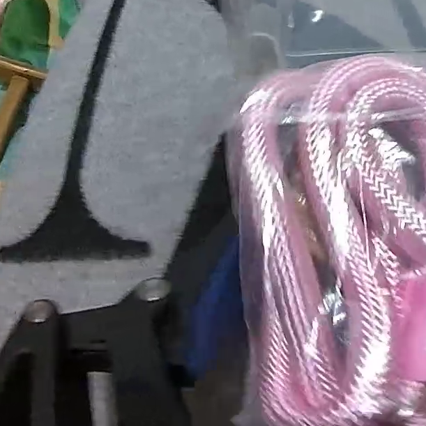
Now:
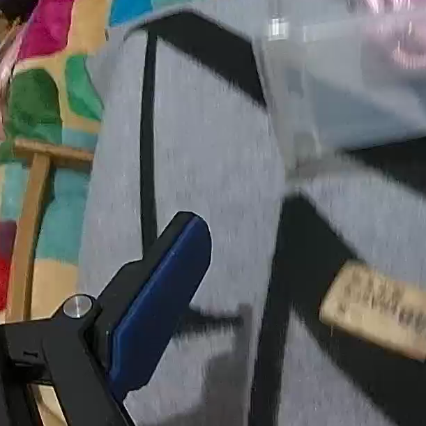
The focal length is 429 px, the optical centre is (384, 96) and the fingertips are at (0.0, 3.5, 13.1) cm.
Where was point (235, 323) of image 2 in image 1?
[143, 251]
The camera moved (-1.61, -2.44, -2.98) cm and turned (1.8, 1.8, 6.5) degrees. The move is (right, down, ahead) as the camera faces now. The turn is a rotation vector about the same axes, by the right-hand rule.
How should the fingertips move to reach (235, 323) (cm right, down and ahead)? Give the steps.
In image 1: (143, 251)
Lens distortion: too large to triangulate
Estimated depth ≈ 13.4 cm
Right of the camera ≈ -5.4 cm
Down from the camera ≈ 8.3 cm
Offset = (right, down, depth) − fingertips = (-5.4, 8.3, 13.4) − (0.0, 3.5, 13.1) = (-5.4, 4.8, 0.3) cm
If I closed now, would that point be between the fingertips? no
